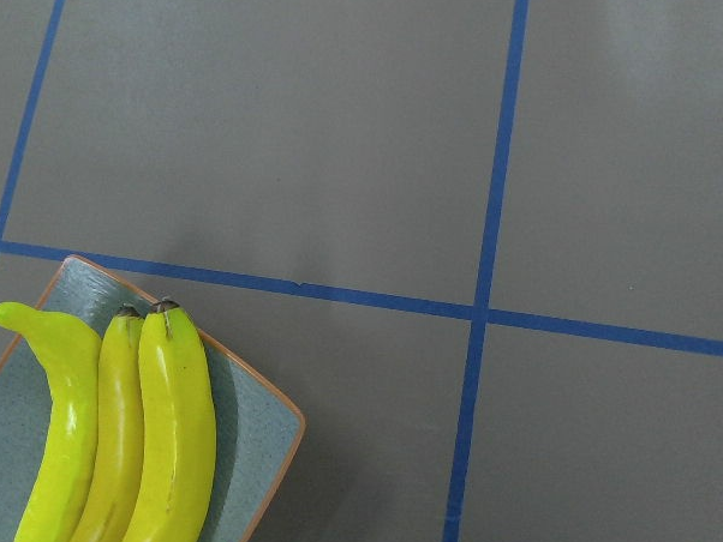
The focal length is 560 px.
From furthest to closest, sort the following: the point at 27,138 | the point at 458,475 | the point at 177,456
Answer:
the point at 27,138, the point at 458,475, the point at 177,456

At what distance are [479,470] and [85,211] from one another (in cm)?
36.9

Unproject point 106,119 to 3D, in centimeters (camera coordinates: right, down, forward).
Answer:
(-21.7, -12.9, 47.2)

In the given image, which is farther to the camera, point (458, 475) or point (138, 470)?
point (458, 475)

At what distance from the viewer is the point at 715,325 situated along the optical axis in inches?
14.37

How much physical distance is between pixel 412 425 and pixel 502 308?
0.337ft

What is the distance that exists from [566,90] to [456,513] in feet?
1.014

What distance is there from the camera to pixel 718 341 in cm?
36.3

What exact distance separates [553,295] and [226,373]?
0.227 meters

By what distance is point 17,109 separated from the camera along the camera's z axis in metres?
0.490

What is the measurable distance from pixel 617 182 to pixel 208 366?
0.307 metres

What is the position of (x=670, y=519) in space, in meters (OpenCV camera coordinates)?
(0.195, 0.157, 0.351)

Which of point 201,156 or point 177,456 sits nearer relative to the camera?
point 177,456

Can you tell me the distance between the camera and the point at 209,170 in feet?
1.468

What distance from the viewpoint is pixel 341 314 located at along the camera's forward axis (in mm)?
409

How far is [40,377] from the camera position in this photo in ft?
1.266

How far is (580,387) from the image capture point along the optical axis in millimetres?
373

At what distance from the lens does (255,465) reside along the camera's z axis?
1.135 feet

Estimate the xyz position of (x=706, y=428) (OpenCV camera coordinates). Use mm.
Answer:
(221, 101, 356)

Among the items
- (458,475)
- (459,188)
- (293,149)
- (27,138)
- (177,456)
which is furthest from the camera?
(27,138)

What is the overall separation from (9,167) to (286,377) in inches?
12.24

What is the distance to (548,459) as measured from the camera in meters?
0.369

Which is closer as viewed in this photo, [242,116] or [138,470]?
[138,470]
